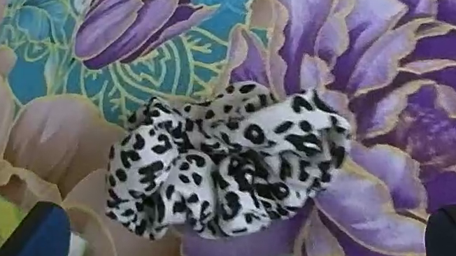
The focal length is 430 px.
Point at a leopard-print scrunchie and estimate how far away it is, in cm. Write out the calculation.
Location: (229, 161)
Endpoints: (108, 160), (343, 160)
Size in pixels = 343 - 108 = 235 px
True size ≈ 7.5 cm
Depth = focal length * true size / size in pixels = 430 * 7.5 / 235 = 13.7 cm
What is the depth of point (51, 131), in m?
0.204
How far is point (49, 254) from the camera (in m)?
0.092
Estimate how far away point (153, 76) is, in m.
0.200
